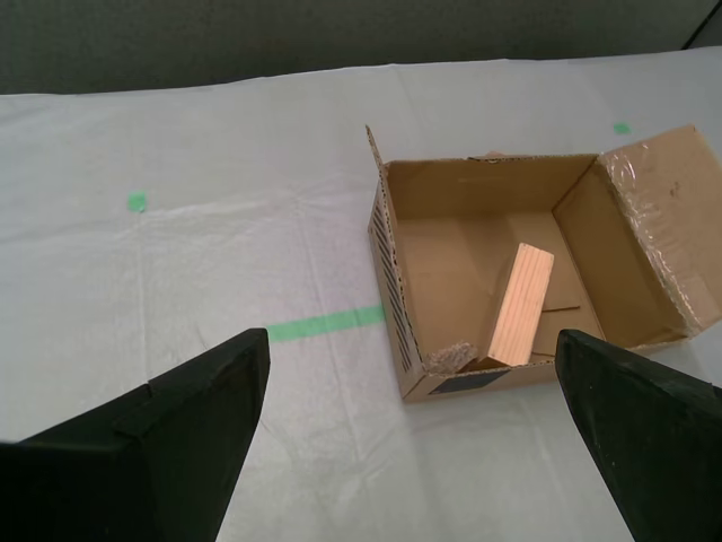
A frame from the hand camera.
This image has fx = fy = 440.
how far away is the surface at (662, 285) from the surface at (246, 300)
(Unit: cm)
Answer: 38.6 centimeters
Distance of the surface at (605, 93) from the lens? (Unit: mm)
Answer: 678 millimeters
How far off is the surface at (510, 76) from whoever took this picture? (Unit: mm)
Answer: 667 millimeters
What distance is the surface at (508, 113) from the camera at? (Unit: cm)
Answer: 62.7 centimeters
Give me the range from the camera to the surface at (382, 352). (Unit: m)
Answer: 0.439 meters
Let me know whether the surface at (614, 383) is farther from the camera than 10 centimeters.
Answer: No
